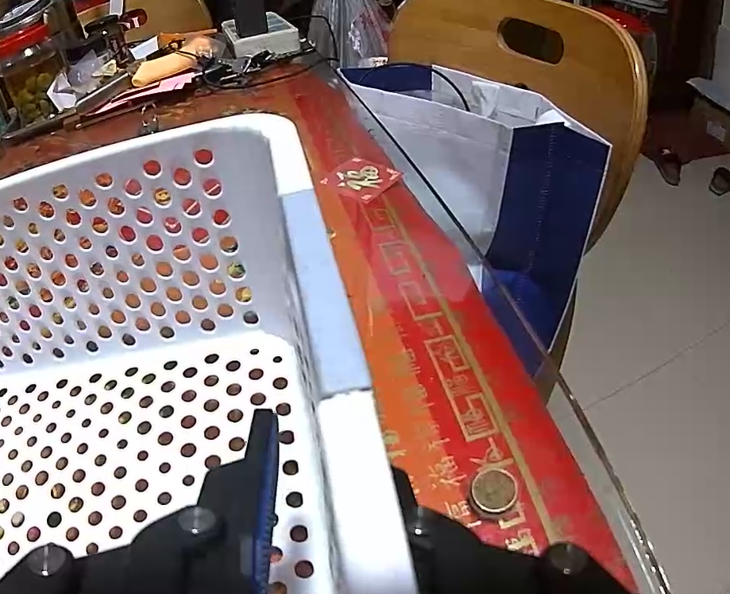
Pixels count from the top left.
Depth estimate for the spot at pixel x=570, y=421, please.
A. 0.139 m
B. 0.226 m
B. 0.226 m
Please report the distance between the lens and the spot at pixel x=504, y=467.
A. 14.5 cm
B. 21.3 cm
B. 21.3 cm
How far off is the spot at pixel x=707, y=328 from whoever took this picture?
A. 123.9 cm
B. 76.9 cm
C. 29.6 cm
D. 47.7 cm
A. 123.9 cm
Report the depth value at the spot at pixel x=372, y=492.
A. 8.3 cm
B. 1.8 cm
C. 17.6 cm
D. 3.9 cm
A. 8.3 cm
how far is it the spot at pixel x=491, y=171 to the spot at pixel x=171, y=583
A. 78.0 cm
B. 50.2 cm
B. 50.2 cm
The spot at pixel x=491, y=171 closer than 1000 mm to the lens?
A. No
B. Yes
B. Yes
